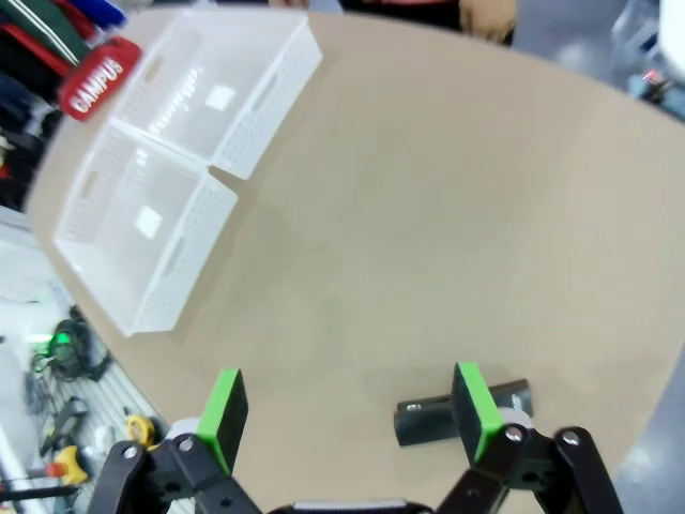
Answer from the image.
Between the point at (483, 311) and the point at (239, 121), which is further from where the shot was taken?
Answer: The point at (239, 121) sits farther back.
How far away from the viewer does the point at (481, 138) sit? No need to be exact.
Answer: It's roughly 36 centimeters from the lens.
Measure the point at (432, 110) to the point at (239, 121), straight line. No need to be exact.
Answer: Straight line: 21 centimeters.
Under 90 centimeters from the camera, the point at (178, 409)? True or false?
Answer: True
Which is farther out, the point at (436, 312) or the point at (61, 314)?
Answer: The point at (61, 314) is further.
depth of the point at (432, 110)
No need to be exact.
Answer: Approximately 38 centimeters.
